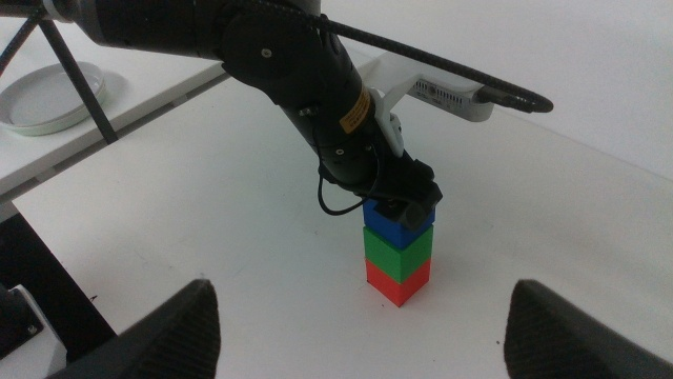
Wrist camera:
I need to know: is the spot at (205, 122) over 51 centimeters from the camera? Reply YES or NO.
YES

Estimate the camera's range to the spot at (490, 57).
about 70 centimeters

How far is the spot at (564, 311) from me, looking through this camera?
about 10 centimeters

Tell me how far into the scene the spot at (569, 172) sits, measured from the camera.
about 64 centimeters

